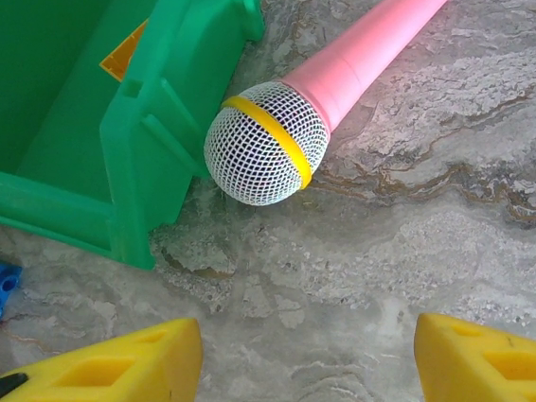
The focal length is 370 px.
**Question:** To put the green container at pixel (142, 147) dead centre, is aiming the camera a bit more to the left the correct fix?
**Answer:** yes

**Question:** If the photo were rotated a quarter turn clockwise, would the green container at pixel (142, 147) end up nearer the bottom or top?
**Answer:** top

